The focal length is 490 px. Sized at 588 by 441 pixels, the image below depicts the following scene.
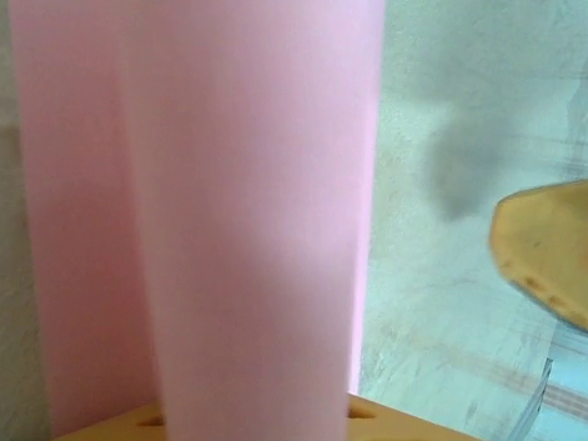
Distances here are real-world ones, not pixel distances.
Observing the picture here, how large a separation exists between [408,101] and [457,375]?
188mm

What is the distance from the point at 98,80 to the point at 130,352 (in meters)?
0.046

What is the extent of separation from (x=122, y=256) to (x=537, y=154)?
0.285 metres

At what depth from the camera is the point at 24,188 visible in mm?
62

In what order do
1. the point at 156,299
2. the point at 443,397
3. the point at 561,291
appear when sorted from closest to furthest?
the point at 156,299, the point at 561,291, the point at 443,397

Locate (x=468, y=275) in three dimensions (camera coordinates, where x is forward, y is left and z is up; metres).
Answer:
(0.246, -0.085, -0.027)

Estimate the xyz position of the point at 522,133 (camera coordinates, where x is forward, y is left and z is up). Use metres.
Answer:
(0.263, -0.117, 0.045)

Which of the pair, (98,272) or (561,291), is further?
(561,291)

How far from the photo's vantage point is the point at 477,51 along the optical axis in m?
0.185

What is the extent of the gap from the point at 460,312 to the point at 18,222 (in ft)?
0.745

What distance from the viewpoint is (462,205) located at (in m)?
0.213

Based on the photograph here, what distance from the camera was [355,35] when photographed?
0.152 ft

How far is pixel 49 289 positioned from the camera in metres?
0.068

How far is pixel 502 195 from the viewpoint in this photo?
0.262 meters

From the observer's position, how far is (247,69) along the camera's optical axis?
1.61 inches

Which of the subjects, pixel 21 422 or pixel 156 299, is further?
pixel 21 422

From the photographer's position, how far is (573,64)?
32.3 cm

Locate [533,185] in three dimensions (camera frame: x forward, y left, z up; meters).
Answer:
(0.313, -0.146, 0.021)

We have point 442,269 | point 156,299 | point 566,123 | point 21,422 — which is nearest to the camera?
point 156,299

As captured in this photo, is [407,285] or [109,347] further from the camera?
[407,285]

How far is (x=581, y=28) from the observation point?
31.4 cm

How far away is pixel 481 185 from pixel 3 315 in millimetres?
208

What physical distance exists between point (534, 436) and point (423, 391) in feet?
1.896
